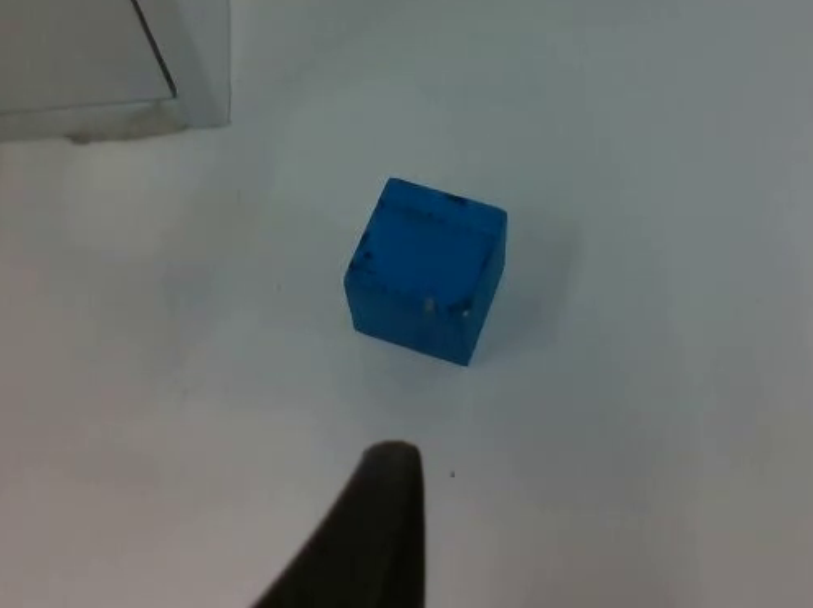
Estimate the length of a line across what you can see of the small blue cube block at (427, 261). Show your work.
True size ~ 6.4 cm
Opposite edges: (400, 344), (449, 194)
Size in pixels = sqrt((449 - 400)**2 + (344 - 194)**2) = 158 px
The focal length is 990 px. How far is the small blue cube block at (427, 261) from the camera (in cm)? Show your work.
Distance = focal length * true size / size in pixels = 990 * 6.4 / 158 = 40.1 cm
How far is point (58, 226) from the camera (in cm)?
44.4
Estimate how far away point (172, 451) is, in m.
0.392
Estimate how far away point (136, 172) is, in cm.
45.8
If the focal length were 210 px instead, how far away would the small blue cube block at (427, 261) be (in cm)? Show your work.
Distance = focal length * true size / size in pixels = 210 * 6.4 / 158 = 8.5 cm
